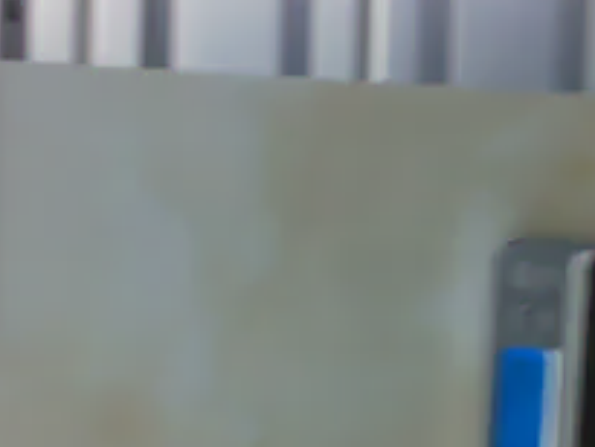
Along the camera's viewing axis, the point at column 207, row 436 is 35.4 centimetres out.
The point at column 294, row 50 has a depth from the camera of 35.9 centimetres.
The scene depth at the point at column 36, row 402 is 35.5 centimetres.
The distance from the camera to the point at column 544, row 187 is 35.5 centimetres.
As far as I can tell, the point at column 407, row 338 is 35.3 centimetres from the camera.
